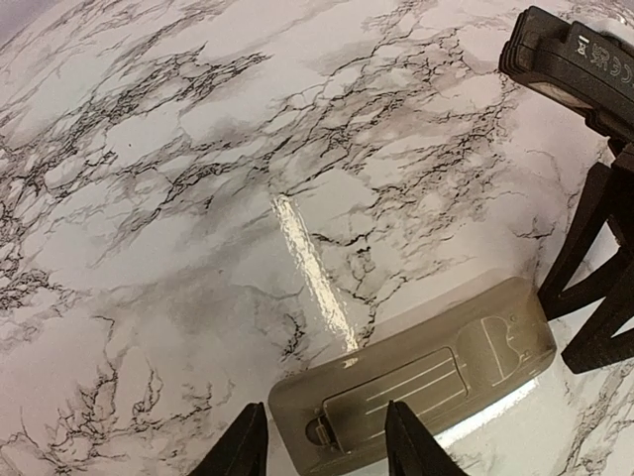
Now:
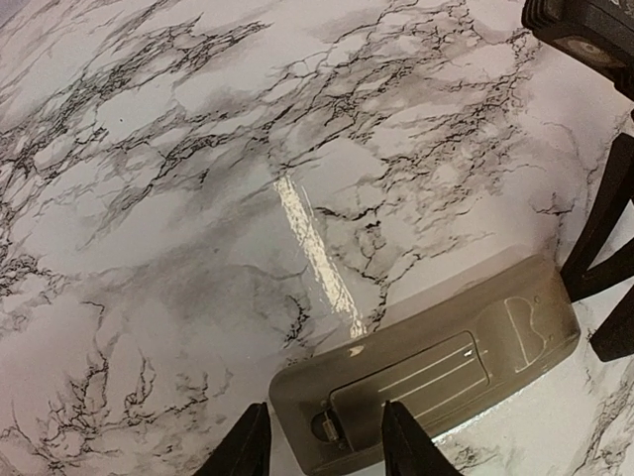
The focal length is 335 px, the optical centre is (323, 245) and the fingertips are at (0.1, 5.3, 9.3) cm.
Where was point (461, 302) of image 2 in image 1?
[443, 321]
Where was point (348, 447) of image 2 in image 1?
[339, 450]
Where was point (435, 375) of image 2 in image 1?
[416, 386]
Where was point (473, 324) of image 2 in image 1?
[453, 341]
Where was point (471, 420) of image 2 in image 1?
[450, 430]
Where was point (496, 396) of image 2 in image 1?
[475, 406]
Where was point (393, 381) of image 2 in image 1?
[380, 391]
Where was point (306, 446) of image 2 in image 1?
[301, 449]
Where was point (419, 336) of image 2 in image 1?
[405, 351]
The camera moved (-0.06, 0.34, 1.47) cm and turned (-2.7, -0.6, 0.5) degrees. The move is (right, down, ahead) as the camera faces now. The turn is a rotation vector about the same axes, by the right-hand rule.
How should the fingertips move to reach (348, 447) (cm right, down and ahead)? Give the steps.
In image 1: (339, 450)
Lens distortion: too large to triangulate
Estimated depth: about 10.3 cm
Right of the camera: about 0.9 cm
Down from the camera: about 7.1 cm
Offset = (right, down, depth) - fingertips = (0.9, 7.1, 10.3) - (0.1, 5.3, 9.3) = (0.8, 1.8, 1.0) cm
Would the fingertips close on that exact spot? no
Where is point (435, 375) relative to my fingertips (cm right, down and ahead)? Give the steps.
In image 1: (416, 386)
Lens distortion: significant, but it mostly cancels in the depth
With the camera's turn undone = (416, 386) rotated by (2.7, 0.6, -0.5) degrees = (419, 367)
Shift in x = 419 - 435 = -16 px
Pixels from centre = 419 - 323 = 96 px
Depth = (focal length * move right - pixels from centre * move ahead) / shift = (335 * (-0.06) - 96 * 1.47) / (-16) = (-20.1 - 141.12) / (-16) = -161.22 / (-16) = 10.1 cm
Right of the camera: about 3.7 cm
Down from the camera: about 4.3 cm
Offset = (right, down, depth) - fingertips = (3.7, 4.3, 10.1) - (0.1, 5.3, 9.3) = (3.6, -1.0, 0.8) cm
Would the fingertips close on that exact spot? maybe
